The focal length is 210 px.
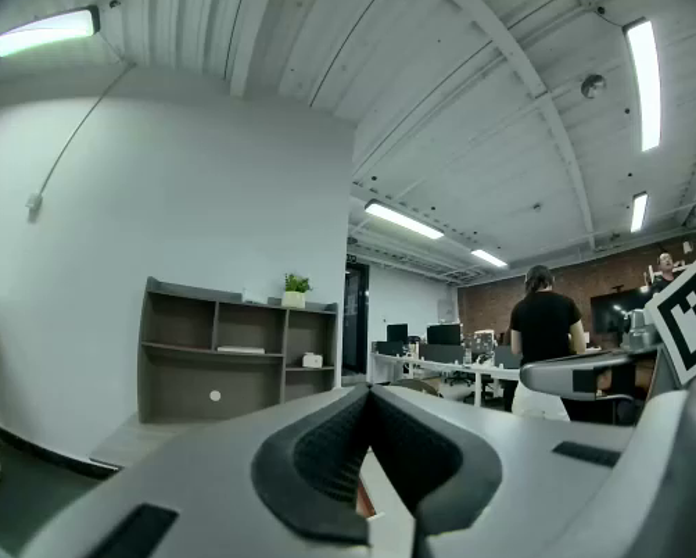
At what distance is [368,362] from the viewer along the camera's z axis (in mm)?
4072

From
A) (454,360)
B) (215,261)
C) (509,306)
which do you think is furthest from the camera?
(509,306)

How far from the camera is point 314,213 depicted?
48.81 inches

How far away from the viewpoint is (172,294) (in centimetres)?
72.2

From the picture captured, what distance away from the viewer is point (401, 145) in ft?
5.854

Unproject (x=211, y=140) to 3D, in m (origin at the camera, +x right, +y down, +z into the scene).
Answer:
(-0.823, -0.821, 1.014)

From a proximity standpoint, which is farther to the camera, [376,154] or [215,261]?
[376,154]

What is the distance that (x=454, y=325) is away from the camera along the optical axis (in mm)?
2525

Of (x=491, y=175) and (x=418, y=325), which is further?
(x=418, y=325)

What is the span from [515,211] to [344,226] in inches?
110.43

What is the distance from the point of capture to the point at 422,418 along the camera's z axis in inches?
2.77

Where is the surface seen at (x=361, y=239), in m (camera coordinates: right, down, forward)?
(0.216, -0.662, 3.447)

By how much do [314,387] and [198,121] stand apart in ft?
5.656

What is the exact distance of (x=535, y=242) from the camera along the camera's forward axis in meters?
3.187

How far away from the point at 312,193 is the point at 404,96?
1102 millimetres

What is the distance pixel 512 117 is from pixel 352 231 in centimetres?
240.5

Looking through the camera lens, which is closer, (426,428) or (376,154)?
(426,428)

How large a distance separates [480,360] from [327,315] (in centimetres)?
211.3

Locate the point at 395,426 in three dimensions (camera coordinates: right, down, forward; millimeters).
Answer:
(21, 67, 81)

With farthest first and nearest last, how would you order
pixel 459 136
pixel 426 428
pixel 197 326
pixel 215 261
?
pixel 459 136, pixel 215 261, pixel 197 326, pixel 426 428

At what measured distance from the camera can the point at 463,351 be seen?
2277mm

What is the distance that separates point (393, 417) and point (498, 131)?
2344mm

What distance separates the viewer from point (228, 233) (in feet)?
3.222
